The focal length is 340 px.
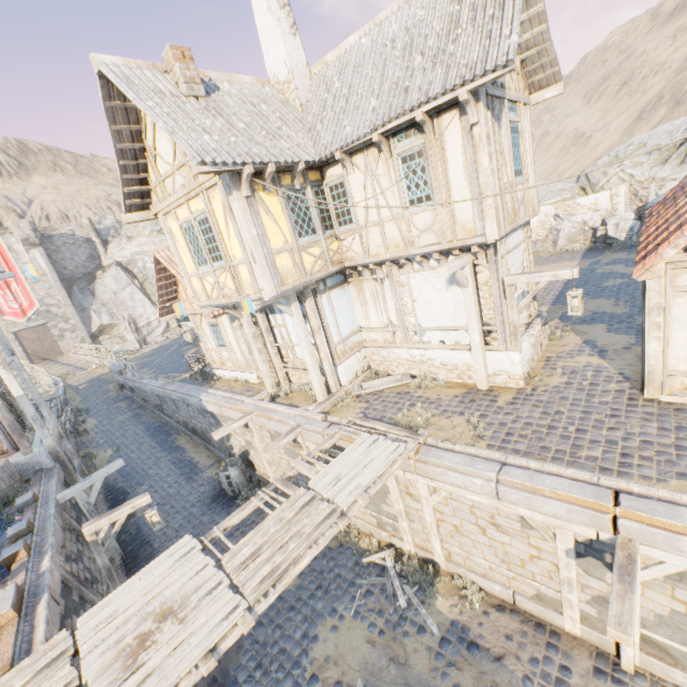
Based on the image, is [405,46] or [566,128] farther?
[566,128]

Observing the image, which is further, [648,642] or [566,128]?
[566,128]

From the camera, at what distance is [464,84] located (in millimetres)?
6578

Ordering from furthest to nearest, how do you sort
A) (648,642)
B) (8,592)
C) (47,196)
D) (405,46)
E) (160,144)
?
(47,196)
(160,144)
(405,46)
(8,592)
(648,642)

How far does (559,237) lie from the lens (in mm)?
22719

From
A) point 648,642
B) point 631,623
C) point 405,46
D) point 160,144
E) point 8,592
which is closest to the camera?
point 631,623

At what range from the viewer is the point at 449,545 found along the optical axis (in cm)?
816

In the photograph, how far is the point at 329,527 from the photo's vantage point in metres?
6.34

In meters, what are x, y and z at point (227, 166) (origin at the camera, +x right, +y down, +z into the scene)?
(-2.52, -3.82, 7.42)

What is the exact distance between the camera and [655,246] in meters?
6.46

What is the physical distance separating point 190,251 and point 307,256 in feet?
11.7

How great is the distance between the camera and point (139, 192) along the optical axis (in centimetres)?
995

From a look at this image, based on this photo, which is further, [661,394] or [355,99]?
[355,99]

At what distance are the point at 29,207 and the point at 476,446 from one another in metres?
95.4

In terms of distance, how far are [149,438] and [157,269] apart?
9.13 m

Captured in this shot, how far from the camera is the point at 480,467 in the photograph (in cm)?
674

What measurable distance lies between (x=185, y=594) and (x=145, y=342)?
145 feet

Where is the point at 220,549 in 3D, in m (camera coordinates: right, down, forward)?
(-3.95, 6.61, 11.04)

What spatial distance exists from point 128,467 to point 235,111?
51.2 ft

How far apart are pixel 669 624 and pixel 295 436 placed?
26.9ft

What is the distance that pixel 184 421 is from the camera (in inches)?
685

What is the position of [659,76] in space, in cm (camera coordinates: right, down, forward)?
(5830, -4919, 6334)

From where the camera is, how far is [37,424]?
11.9 metres
